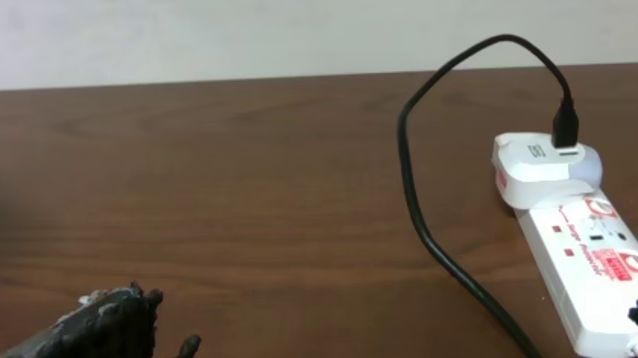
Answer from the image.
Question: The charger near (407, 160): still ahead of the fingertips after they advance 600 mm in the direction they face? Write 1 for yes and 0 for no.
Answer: 0

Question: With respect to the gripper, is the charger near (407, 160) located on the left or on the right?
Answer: My answer: right.

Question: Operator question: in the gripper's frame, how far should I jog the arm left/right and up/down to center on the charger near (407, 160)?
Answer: The gripper should go 16 mm to the right and 122 mm down.

